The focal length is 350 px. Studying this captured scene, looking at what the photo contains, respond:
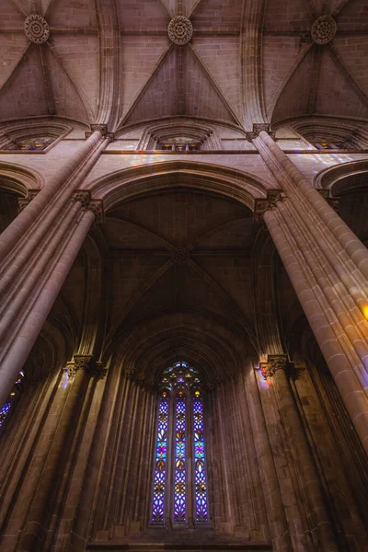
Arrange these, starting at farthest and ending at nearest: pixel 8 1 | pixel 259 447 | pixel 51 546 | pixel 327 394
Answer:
1. pixel 8 1
2. pixel 327 394
3. pixel 259 447
4. pixel 51 546

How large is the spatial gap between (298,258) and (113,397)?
578 cm

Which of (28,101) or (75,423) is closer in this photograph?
(75,423)

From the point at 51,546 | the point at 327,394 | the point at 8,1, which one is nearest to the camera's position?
the point at 51,546

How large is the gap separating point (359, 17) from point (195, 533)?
1562cm

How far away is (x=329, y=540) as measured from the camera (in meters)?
5.69

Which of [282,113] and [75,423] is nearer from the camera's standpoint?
[75,423]

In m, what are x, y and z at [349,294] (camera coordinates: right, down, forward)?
(1.93, 0.22, 4.15)

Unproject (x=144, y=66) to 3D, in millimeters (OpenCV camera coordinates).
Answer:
(-1376, -7364, 12484)

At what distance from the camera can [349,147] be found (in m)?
11.9

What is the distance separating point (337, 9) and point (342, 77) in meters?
2.06

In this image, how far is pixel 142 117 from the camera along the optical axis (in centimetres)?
1258

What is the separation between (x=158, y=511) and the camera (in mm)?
7316

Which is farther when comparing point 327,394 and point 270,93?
point 270,93

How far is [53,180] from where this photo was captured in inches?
264

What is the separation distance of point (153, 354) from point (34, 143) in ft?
26.2

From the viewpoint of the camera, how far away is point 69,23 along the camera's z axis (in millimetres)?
12016

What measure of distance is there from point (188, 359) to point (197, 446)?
2713mm

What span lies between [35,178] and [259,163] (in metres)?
5.09

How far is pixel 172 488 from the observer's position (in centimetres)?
766

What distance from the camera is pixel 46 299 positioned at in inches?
180

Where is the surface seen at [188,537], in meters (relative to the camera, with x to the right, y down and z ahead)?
(0.08, 4.75, 6.43)

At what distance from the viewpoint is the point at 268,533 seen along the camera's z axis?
20.7ft
